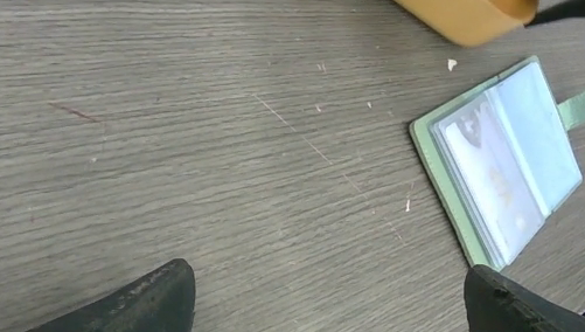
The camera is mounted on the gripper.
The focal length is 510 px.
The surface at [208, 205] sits 8.2 in from the camera.
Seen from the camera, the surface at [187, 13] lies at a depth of 8.8 in.
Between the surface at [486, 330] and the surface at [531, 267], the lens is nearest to the surface at [486, 330].
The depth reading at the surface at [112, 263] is 7.2 in.
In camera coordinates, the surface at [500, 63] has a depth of 13.7 in.
